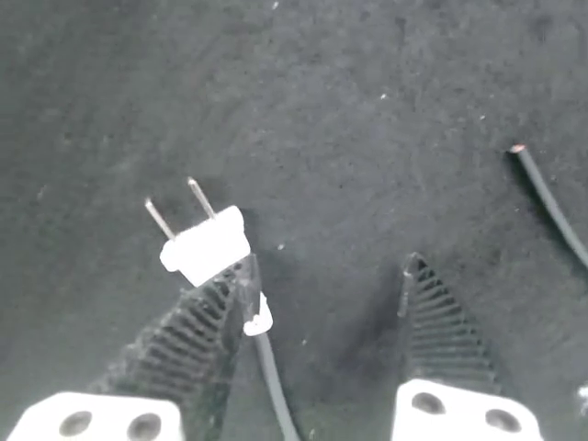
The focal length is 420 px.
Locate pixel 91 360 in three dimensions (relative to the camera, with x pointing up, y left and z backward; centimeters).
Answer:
(-4.6, 6.2, -13.2)

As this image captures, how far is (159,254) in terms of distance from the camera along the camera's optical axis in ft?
0.407

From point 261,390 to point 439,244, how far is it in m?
0.075

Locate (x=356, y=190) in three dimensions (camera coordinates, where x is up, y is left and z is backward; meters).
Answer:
(0.007, -0.020, -0.123)

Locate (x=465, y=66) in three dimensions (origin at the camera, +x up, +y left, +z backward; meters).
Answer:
(0.041, -0.048, -0.115)

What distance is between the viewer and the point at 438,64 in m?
0.115

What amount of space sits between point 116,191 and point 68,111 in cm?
2.4

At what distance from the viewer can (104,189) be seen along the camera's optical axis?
11.8 centimetres

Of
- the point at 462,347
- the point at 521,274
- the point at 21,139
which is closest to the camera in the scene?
the point at 462,347

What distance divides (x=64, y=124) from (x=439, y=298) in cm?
10.8

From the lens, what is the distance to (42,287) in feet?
0.408

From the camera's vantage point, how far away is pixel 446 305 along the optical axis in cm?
10.3

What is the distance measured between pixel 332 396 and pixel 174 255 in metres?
0.071

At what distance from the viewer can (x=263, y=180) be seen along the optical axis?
120mm

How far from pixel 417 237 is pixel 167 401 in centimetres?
8.4

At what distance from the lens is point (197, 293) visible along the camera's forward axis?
0.105 metres

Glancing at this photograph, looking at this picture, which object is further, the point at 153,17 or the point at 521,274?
the point at 521,274

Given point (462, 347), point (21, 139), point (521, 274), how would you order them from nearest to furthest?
point (462, 347)
point (21, 139)
point (521, 274)

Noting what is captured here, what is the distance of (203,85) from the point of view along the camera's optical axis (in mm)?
112

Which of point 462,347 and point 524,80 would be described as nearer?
point 462,347

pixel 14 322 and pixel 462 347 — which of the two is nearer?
pixel 462 347

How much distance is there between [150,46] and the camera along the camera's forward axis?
0.356 feet

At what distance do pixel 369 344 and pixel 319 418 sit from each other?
0.032m
